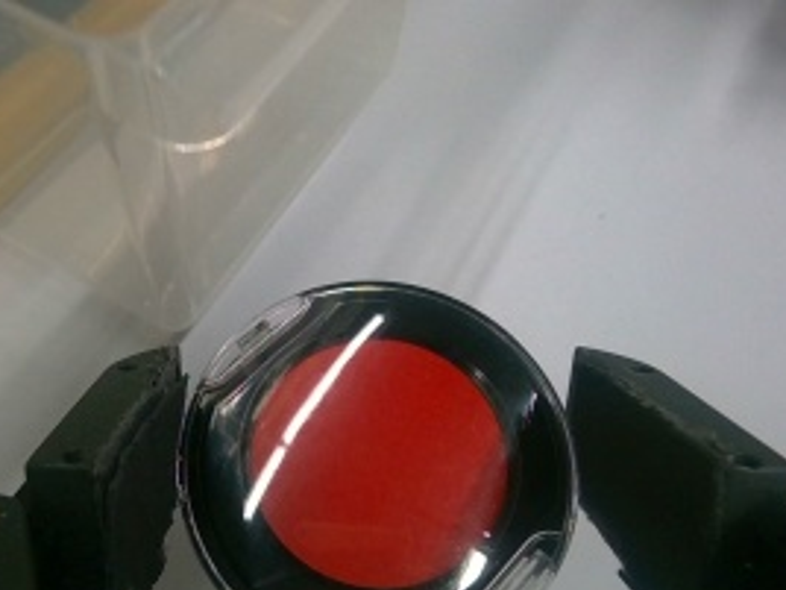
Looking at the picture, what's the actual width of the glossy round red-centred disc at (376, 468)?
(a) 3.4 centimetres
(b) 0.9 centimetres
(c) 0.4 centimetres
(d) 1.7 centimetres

a

